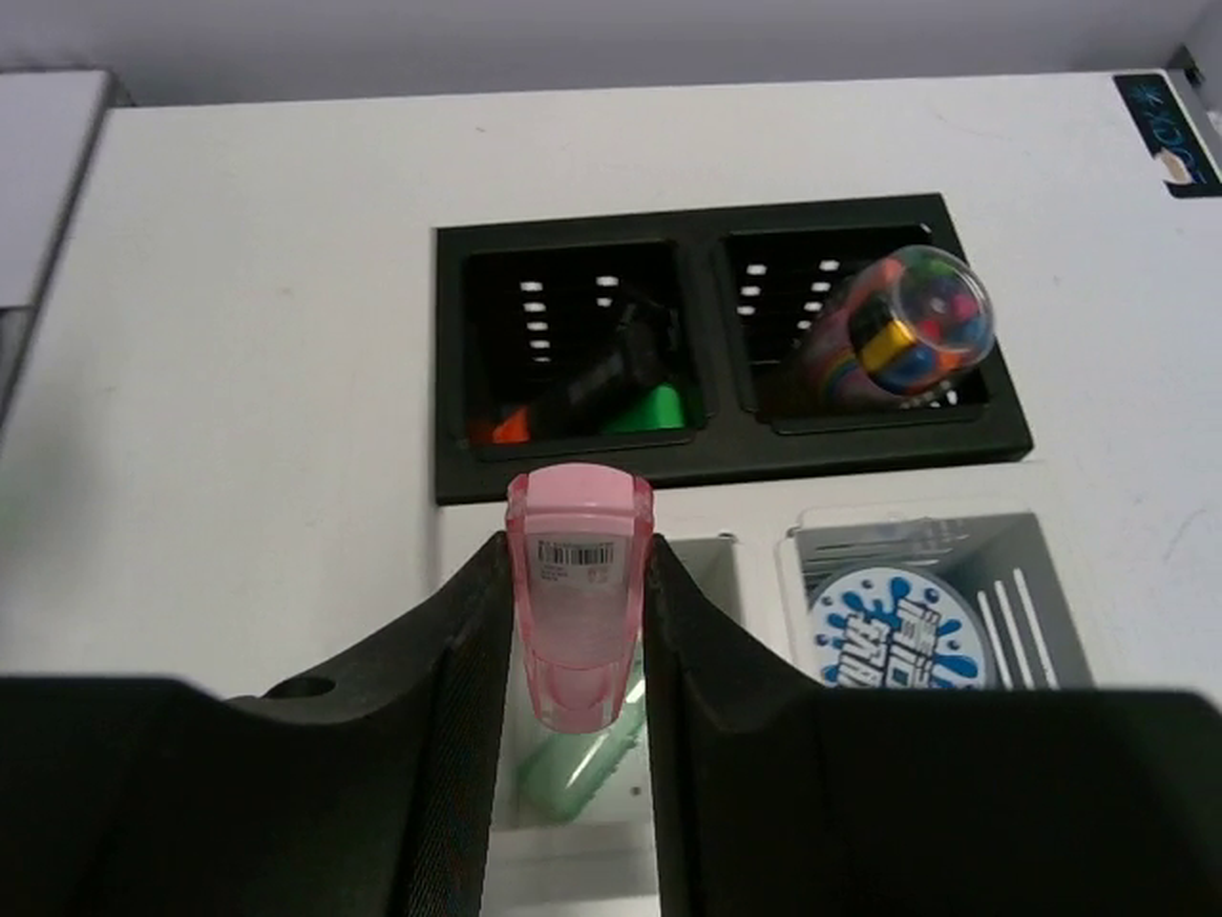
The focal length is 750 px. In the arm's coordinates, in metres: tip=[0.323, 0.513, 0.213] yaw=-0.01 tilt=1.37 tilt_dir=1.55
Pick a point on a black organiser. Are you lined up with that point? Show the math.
Black organiser: at (728, 461)
Spot straight below the gripper: (579, 553)
Error right in the picture ≈ 0.042 m
Error up in the picture ≈ 0.053 m
Picture right, in the arm's axes = (cos(yaw), sin(yaw)) = (cos(-0.01), sin(-0.01)) = (1.000, -0.010)
Picture up, in the arm's axes = (-sin(yaw), cos(yaw)) = (0.010, 1.000)
Move = error right · picture right + error up · picture up = 0.042 · (1.000, -0.010) + 0.053 · (0.010, 1.000) = (0.043, 0.053) m
New position = tip + move = (0.323, 0.513) + (0.043, 0.053) = (0.366, 0.566) m
Length of the move = √(0.043² + 0.053²) = 0.068 m
Lined up (within 0.02 m)? 0.068 ≥ 0.02, so no
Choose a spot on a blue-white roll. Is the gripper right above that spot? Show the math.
Blue-white roll: at (896, 623)
Spot straight below the gripper: (579, 553)
Error right in the picture ≈ 0.100 m
Error up in the picture ≈ 0.013 m (measured parallel to the ground, though from here the point appears below the landing spot)
Picture right, in the arm's axes = (cos(yaw), sin(yaw)) = (cos(-0.01), sin(-0.01)) = (1.000, -0.010)
Picture up, in the arm's axes = (-sin(yaw), cos(yaw)) = (0.010, 1.000)
Move = error right · picture right + error up · picture up = 0.100 · (1.000, -0.010) + 0.013 · (0.010, 1.000) = (0.100, 0.012) m
New position = tip + move = (0.323, 0.513) + (0.100, 0.012) = (0.423, 0.525) m
Length of the move = √(0.100² + 0.012²) = 0.101 m
Lined up (within 0.02 m)? 0.101 ≥ 0.02, so no
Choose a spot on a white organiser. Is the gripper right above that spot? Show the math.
White organiser: at (757, 553)
Spot straight below the gripper: (579, 553)
Error right in the picture ≈ 0.049 m
Error up in the picture ≈ 0.023 m
Picture right, in the arm's axes = (cos(yaw), sin(yaw)) = (cos(-0.01), sin(-0.01)) = (1.000, -0.010)
Picture up, in the arm's axes = (-sin(yaw), cos(yaw)) = (0.010, 1.000)
Move = error right · picture right + error up · picture up = 0.049 · (1.000, -0.010) + 0.023 · (0.010, 1.000) = (0.049, 0.023) m
New position = tip + move = (0.323, 0.513) + (0.049, 0.023) = (0.372, 0.536) m
Length of the move = √(0.049² + 0.023²) = 0.054 m
Lined up (within 0.02 m)? 0.054 ≥ 0.02, so no
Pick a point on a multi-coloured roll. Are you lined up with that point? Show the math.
Multi-coloured roll: at (905, 327)
Spot straight below the gripper: (579, 553)
Error right in the picture ≈ 0.093 m
Error up in the picture ≈ 0.084 m
Picture right, in the arm's axes = (cos(yaw), sin(yaw)) = (cos(-0.01), sin(-0.01)) = (1.000, -0.010)
Picture up, in the arm's axes = (-sin(yaw), cos(yaw)) = (0.010, 1.000)
Move = error right · picture right + error up · picture up = 0.093 · (1.000, -0.010) + 0.084 · (0.010, 1.000) = (0.094, 0.083) m
New position = tip + move = (0.323, 0.513) + (0.094, 0.083) = (0.417, 0.596) m
Length of the move = √(0.094² + 0.083²) = 0.125 m
Lined up (within 0.02 m)? 0.125 ≥ 0.02, so no
